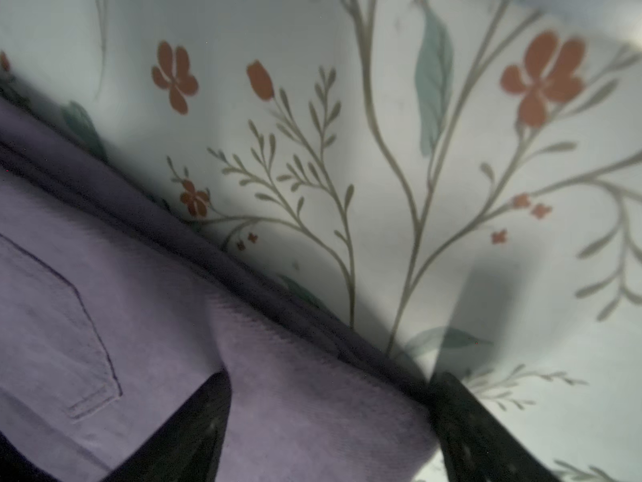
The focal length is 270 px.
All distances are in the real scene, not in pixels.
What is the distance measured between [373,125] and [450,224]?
0.032 m

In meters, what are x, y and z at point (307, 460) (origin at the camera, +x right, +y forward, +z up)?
(-0.005, 0.106, -0.079)

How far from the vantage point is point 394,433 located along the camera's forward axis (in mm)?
90

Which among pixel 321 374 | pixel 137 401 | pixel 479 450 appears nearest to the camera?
pixel 479 450

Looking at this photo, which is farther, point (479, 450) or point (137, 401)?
point (137, 401)

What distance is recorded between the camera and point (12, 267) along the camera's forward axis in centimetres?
12.6

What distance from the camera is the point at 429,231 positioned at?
0.245 feet

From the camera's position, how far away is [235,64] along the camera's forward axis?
0.245 ft

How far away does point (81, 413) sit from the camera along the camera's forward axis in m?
0.160

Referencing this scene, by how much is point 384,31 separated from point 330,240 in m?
0.053

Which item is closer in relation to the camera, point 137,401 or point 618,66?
point 618,66

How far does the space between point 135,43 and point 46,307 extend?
12.0 cm

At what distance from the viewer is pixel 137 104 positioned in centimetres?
9.1

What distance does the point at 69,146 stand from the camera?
10.4 cm

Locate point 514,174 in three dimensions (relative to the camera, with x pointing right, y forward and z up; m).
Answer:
(0.046, 0.062, 0.015)

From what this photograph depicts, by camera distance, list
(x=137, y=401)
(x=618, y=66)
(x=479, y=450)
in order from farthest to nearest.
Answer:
(x=137, y=401) → (x=479, y=450) → (x=618, y=66)

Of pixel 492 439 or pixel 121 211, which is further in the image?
pixel 121 211

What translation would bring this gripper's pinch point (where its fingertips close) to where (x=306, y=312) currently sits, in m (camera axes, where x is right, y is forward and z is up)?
(-0.009, 0.006, 0.024)

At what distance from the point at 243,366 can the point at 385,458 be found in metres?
0.057

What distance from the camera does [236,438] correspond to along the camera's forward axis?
11.7cm

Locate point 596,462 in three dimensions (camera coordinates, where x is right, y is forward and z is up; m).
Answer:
(0.091, 0.086, -0.068)

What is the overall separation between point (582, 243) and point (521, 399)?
0.176 feet

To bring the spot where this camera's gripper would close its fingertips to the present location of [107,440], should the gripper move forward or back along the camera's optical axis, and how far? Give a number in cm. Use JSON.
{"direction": "forward", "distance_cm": 6.8}

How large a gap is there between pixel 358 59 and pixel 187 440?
0.097 m

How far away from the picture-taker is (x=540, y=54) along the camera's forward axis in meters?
0.052

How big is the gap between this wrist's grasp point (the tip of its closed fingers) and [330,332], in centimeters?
1.8

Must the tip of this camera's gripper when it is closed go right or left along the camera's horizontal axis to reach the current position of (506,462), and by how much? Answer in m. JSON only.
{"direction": "right", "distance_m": 0.038}
